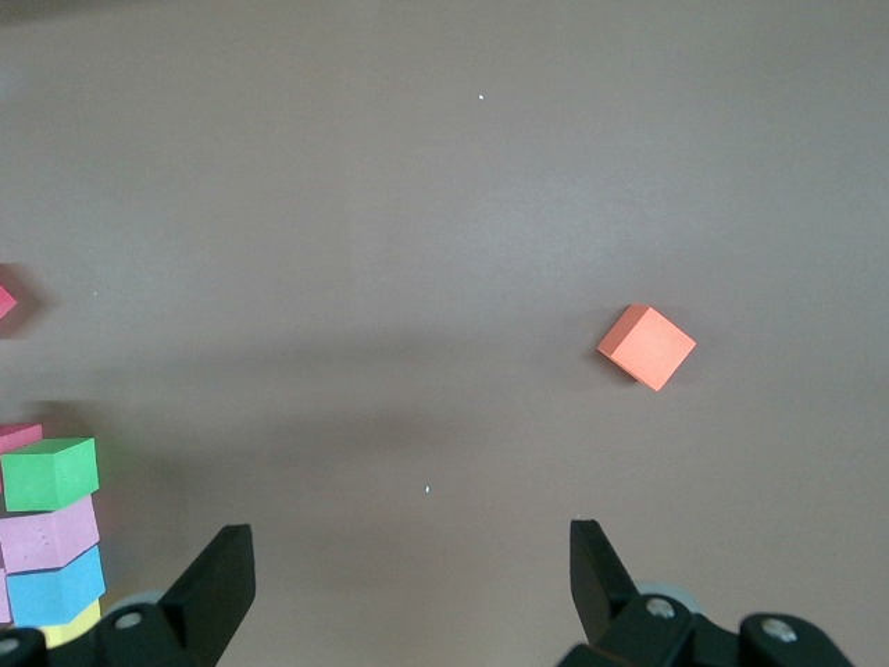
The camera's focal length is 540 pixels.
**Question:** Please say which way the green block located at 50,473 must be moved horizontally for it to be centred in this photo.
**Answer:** Right

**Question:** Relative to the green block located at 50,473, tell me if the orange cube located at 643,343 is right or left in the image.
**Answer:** Right

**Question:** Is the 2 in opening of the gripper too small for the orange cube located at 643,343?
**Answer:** Yes

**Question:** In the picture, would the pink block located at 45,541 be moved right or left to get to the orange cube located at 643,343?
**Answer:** Right

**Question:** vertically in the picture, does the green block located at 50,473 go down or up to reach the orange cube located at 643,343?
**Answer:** Up

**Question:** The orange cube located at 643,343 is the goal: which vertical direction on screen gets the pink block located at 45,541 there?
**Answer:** Up

